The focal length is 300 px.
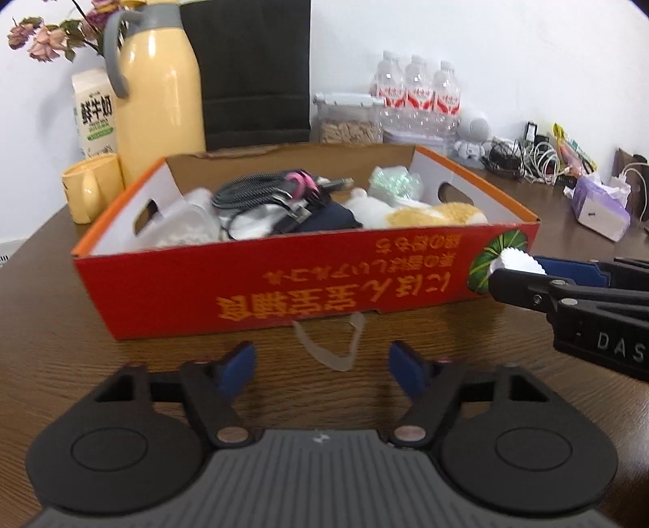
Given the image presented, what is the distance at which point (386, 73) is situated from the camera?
0.499 metres

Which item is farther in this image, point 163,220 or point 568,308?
point 163,220

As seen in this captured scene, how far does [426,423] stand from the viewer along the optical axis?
0.062 m

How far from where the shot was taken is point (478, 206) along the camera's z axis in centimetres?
25.9

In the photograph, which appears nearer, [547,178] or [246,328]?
[246,328]

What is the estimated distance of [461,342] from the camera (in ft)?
0.613

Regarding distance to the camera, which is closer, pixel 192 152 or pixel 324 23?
pixel 192 152

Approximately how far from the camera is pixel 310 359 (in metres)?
0.177

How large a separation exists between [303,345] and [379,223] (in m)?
0.101

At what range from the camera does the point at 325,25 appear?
17.88 inches

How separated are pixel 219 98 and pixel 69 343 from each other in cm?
44.2

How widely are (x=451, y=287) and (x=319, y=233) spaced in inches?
4.36

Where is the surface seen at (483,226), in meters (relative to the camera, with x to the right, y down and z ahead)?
(0.104, -0.029, 0.175)

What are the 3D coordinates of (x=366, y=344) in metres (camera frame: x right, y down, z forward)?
(0.027, 0.046, 0.186)

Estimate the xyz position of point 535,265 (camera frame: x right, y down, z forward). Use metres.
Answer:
(0.133, -0.004, 0.157)

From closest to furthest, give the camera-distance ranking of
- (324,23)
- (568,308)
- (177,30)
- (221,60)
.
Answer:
(568,308) < (177,30) < (221,60) < (324,23)

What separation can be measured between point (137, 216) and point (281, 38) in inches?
14.82

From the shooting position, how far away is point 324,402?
0.152 metres

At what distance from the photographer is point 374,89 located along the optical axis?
1.717 ft

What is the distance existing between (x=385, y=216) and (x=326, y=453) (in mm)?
186

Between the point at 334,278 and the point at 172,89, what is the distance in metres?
0.347

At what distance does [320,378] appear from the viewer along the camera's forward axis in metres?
0.165

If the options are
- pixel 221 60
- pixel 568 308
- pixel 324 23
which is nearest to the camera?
pixel 568 308
